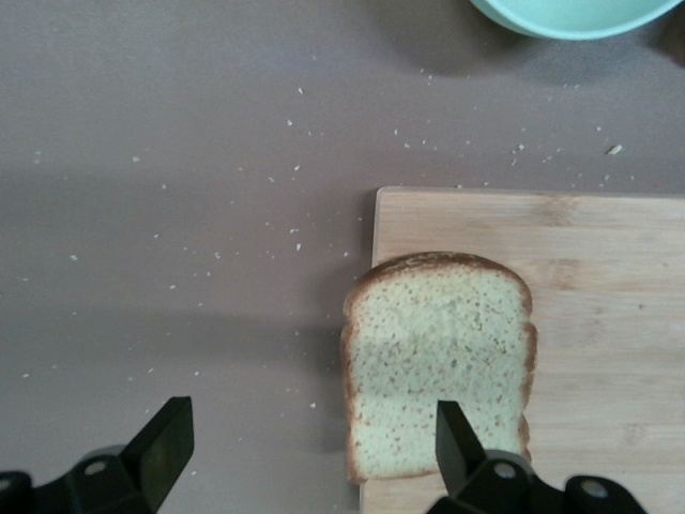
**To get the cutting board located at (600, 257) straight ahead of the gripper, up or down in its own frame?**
up

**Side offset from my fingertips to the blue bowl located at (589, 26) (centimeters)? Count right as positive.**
11.0

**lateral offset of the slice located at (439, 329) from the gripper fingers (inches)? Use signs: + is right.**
2.5

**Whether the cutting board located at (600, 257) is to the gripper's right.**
yes

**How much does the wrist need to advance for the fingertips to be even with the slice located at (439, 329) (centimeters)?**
6.2

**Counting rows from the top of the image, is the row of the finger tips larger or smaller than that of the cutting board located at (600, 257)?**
larger

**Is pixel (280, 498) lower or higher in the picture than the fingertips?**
lower

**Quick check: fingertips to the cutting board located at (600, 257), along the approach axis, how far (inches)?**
2.9

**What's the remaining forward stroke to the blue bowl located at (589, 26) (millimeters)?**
19

